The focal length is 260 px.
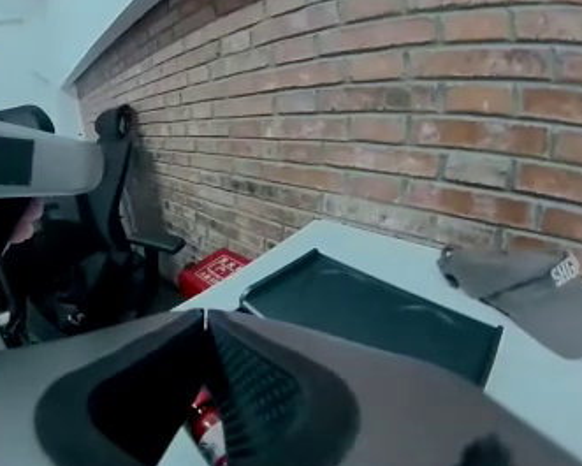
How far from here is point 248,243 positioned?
87.6cm

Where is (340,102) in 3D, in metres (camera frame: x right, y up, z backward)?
(0.112, 0.260, -0.521)

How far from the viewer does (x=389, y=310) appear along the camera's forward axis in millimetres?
296

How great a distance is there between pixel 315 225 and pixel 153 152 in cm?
86.0

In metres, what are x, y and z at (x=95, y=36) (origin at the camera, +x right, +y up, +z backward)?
(-0.823, 0.876, -0.756)

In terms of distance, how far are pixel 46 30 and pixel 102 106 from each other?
52.65 inches

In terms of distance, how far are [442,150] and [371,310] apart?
0.326 metres

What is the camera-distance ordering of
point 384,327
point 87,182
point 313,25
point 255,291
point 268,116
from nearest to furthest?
point 87,182
point 384,327
point 255,291
point 313,25
point 268,116

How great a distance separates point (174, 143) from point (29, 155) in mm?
978

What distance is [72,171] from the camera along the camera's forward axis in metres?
0.086

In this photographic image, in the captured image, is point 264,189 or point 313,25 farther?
point 264,189

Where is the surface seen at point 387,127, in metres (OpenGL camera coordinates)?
(0.191, 0.192, -0.493)

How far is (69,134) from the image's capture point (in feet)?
5.687

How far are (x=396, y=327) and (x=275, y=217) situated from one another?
52.4cm

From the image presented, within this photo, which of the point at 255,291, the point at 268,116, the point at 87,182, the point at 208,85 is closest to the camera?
the point at 87,182

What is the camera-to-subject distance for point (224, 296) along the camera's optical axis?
1.372 ft

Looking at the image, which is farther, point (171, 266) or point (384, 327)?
point (171, 266)

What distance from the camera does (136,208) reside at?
144.2cm

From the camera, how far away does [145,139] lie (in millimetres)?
1075

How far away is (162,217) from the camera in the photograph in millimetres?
1232

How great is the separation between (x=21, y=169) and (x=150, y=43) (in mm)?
1106

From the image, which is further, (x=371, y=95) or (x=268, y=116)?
(x=268, y=116)

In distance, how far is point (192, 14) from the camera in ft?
2.011
